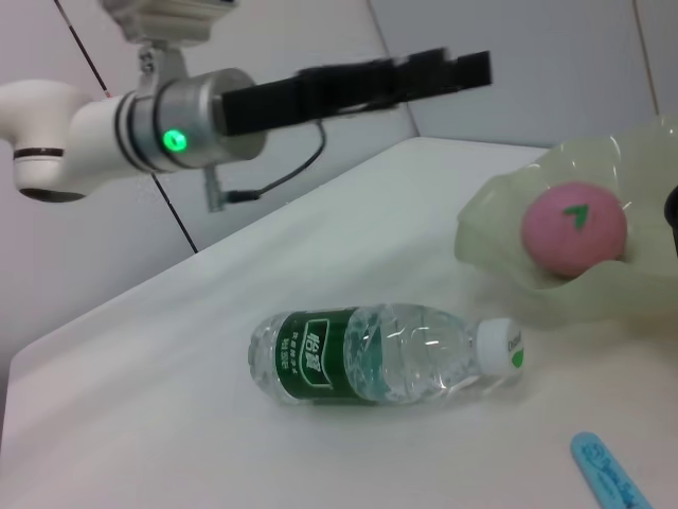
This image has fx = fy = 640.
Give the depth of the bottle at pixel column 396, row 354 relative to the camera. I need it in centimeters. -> Approximately 37.7 centimeters.
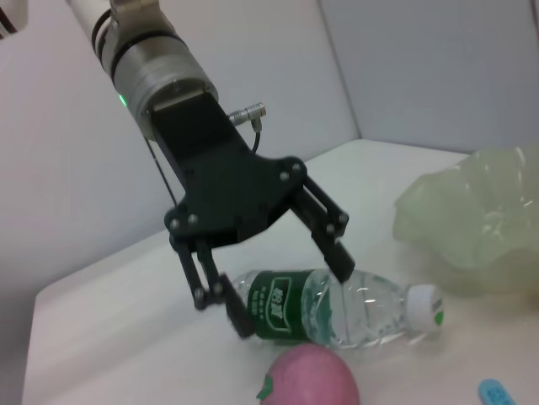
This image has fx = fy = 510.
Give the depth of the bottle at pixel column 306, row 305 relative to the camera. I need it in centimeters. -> Approximately 39.3 centimeters.
